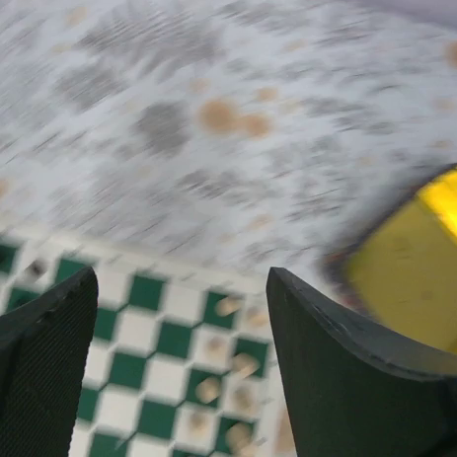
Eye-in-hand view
**Question:** How far does the board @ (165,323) sit to either side of the jaws (cm)? No need to be exact. Use signs: + is right.
**Answer:** -2

**Question:** By how much should the gripper move forward to bring its tips level with the board (cm)? No need to be exact.
**Answer:** 11

